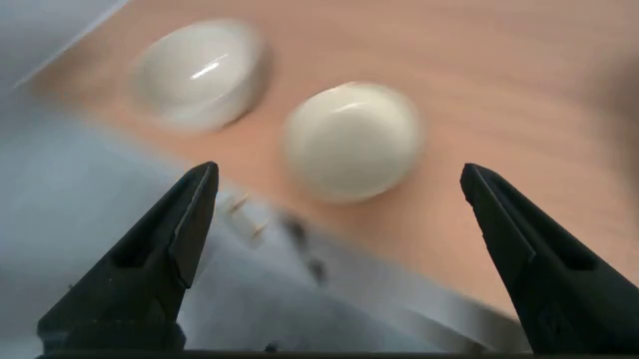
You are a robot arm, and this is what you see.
If the robot picked up the small bowl located at <353, 138>, which horizontal direction would it need to carry it to reach the smaller bowl located at <198, 76>?
Answer:
left
Moving the smaller bowl located at <198, 76> toward the small bowl located at <353, 138>: up or down, as seen in the picture?
Answer:
down
Is the small bowl located at <353, 138> less than 25cm wide from edge to edge? Return a boolean.
Answer:
true
